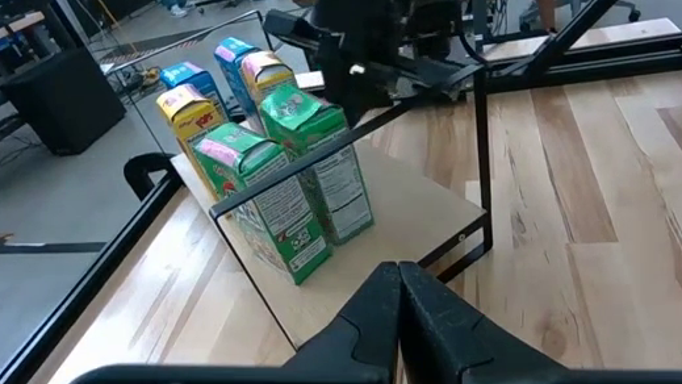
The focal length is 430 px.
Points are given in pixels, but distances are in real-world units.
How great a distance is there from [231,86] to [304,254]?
0.255 meters

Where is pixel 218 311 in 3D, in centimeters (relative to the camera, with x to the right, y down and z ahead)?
(-12.1, 11.8, 42.3)

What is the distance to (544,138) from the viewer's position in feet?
1.653

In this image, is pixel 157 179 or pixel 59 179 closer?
pixel 157 179

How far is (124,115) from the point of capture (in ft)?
11.075

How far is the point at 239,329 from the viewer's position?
398 mm

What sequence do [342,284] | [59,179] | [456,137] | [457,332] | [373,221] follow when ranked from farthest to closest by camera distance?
1. [59,179]
2. [456,137]
3. [373,221]
4. [342,284]
5. [457,332]

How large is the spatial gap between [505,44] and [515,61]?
0.096m

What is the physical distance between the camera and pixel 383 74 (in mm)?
354

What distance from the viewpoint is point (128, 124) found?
3.222m

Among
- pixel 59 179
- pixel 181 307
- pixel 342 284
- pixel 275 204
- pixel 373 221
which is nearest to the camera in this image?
pixel 275 204

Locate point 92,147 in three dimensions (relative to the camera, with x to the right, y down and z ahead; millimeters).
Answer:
(-1711, -302, 3025)

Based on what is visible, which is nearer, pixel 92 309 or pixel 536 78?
pixel 92 309

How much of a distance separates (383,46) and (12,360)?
0.457m

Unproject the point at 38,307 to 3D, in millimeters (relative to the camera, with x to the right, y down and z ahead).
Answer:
(-1251, 478, 1797)

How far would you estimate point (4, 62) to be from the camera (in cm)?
319.2

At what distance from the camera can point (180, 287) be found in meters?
0.466

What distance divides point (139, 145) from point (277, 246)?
2847 millimetres

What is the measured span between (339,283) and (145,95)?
3.770 metres

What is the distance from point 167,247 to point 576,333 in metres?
0.448

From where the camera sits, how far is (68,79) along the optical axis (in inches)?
116.74

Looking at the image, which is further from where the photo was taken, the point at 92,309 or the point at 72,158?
the point at 72,158

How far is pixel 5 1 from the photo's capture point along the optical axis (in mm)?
3220
